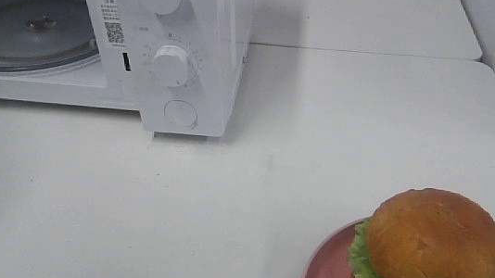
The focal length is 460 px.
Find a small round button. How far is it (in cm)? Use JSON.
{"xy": [181, 112], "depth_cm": 49.3}
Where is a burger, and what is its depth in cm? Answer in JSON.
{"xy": [432, 239], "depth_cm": 31.3}
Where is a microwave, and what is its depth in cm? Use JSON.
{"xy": [159, 54], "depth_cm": 43.3}
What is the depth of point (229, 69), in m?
0.495
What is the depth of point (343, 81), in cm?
61.9
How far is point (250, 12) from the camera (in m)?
0.628
